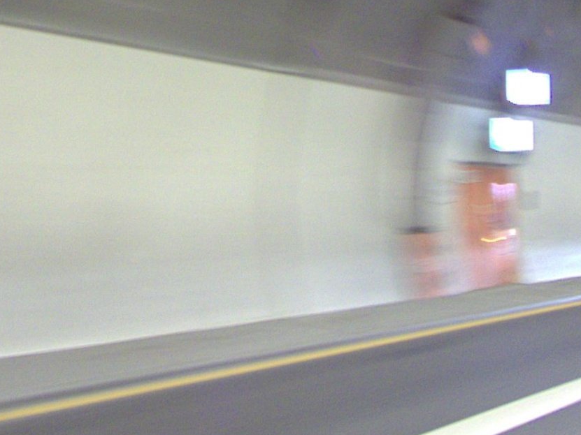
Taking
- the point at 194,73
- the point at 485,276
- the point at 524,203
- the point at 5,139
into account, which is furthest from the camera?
the point at 524,203

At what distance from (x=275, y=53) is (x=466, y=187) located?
4.97m

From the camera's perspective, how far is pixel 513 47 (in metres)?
11.6

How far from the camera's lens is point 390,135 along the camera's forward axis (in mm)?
10415

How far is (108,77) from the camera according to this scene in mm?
7071

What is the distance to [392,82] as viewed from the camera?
397 inches

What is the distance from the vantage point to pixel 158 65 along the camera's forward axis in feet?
24.3

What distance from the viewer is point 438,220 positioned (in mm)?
11414

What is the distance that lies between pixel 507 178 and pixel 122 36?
828 centimetres

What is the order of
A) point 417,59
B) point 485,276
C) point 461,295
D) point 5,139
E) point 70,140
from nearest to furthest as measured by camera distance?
point 5,139, point 70,140, point 417,59, point 461,295, point 485,276

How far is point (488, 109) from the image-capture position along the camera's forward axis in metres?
12.0

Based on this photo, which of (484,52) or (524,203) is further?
(524,203)

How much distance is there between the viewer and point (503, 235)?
12828 millimetres

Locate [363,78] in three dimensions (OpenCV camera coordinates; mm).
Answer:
(998, -1858, 9625)

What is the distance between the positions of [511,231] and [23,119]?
931 cm

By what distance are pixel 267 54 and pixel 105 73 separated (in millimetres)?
2157

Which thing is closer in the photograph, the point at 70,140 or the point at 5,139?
the point at 5,139

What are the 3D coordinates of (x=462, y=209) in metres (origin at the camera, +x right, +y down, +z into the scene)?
(2.87, -0.14, 11.91)

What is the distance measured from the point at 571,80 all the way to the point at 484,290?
4526 mm

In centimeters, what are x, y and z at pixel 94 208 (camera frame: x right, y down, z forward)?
(-207, -9, 714)

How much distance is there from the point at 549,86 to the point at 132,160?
28.3 ft

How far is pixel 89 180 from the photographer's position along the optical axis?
7.11 metres

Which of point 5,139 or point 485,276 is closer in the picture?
point 5,139
